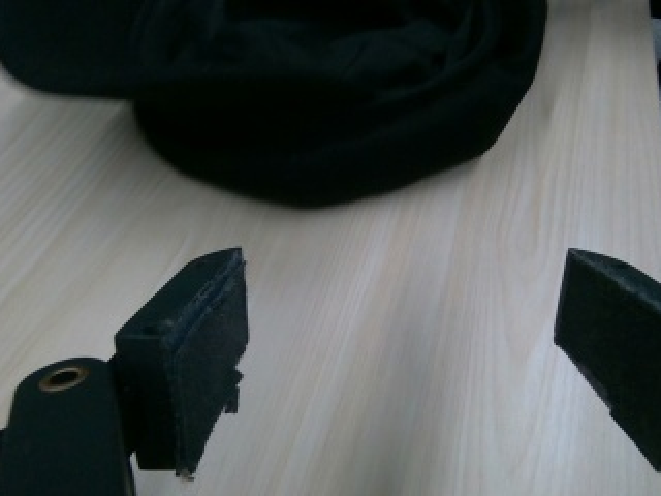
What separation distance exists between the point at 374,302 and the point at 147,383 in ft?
0.442

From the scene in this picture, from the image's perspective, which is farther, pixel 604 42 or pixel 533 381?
pixel 604 42

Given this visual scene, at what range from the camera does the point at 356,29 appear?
26.4cm

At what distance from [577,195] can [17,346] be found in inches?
10.48

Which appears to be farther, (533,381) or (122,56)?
(122,56)

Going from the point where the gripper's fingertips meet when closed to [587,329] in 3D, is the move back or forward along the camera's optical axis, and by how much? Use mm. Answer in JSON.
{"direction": "back", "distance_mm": 26}

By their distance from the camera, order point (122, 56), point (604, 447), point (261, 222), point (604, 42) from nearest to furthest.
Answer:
point (604, 447), point (261, 222), point (122, 56), point (604, 42)

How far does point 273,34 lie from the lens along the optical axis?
260 mm

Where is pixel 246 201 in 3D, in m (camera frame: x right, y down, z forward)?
(-0.041, -0.023, 0.228)

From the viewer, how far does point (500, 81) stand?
0.207m

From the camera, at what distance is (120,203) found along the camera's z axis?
0.230m

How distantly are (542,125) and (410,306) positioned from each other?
142 mm

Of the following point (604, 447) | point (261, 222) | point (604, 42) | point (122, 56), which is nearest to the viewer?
point (604, 447)

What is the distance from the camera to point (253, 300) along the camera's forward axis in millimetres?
199

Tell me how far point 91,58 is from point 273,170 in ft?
0.353

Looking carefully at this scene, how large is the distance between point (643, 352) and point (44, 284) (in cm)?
22.6

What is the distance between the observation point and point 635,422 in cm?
7.4

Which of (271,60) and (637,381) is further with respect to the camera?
(271,60)

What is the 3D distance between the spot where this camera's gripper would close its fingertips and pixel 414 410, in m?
0.082

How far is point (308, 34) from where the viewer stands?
267 millimetres

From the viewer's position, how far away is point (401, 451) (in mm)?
162

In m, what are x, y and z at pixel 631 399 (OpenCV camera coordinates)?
(0.053, 0.027, 0.074)

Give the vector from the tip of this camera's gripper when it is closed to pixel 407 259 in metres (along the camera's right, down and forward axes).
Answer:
(0.018, -0.001, 0.094)

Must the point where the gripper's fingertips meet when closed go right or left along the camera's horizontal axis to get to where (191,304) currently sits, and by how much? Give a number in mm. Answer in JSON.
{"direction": "left", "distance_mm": 41}

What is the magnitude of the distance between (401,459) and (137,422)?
0.118 meters

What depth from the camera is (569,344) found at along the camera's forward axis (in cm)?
9.1

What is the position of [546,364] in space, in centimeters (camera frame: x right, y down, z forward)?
(8.8, 4.8, 17.6)
